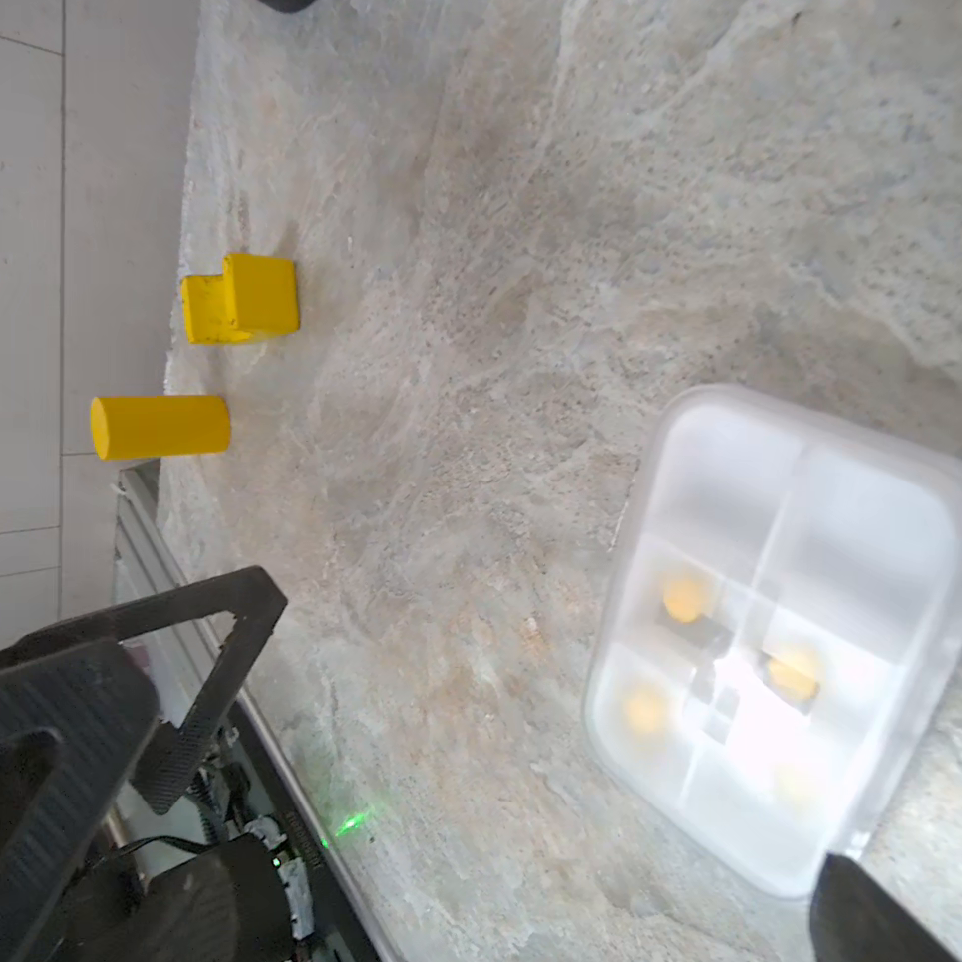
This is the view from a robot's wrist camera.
* **gripper tip distance to the yellow block at (239, 301):** 27 cm
